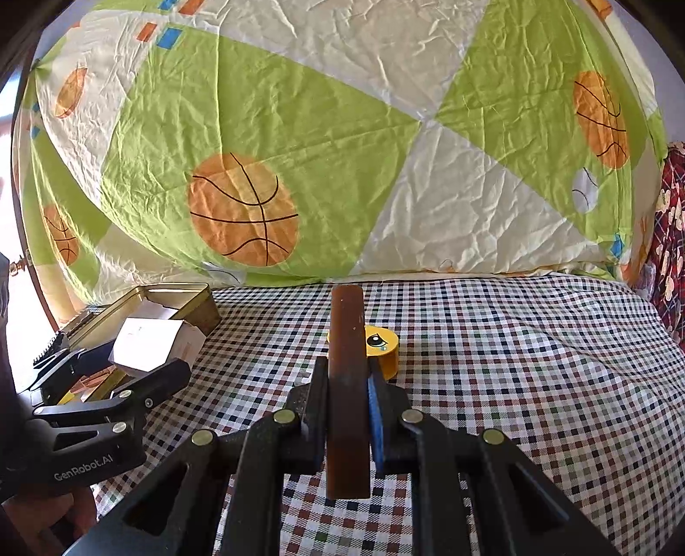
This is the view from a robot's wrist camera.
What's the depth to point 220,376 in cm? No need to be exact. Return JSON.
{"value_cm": 24}
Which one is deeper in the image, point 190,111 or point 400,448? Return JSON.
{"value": "point 190,111"}
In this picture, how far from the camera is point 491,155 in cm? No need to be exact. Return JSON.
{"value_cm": 26}
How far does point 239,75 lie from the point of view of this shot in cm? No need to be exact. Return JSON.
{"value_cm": 24}
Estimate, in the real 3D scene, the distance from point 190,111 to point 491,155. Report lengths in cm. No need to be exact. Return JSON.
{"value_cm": 39}
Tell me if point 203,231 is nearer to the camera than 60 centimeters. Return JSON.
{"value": true}
